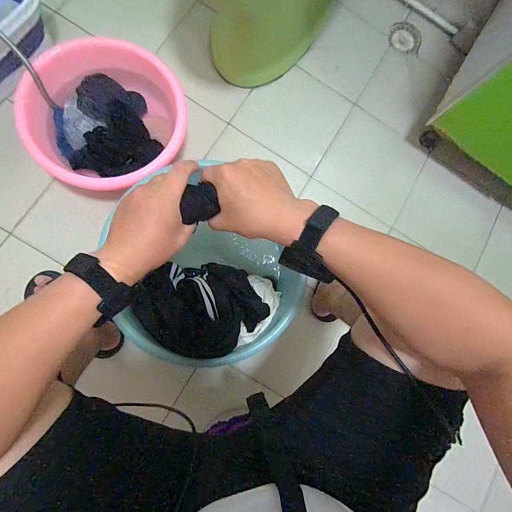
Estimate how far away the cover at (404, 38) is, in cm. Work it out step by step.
Opposite edges: (387, 38), (422, 38)
True size ≈ 12.1 cm
Size in the image = 422 - 387 = 35 px
Focal length ≈ 280 px
Depth = focal length * true size / size in the image = 280 * 12.1 / 35 = 96.8 cm
